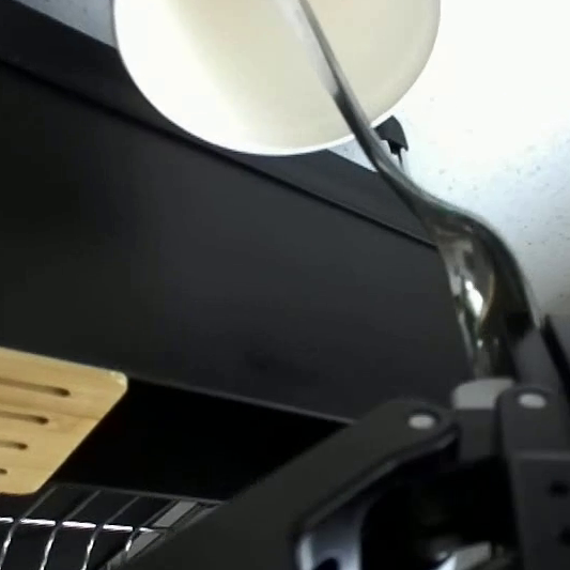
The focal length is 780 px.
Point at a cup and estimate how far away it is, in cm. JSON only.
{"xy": [216, 82], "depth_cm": 23.2}
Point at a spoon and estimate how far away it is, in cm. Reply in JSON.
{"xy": [489, 287], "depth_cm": 16.6}
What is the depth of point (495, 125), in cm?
41.7
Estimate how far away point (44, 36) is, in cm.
24.8
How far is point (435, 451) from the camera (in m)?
0.115
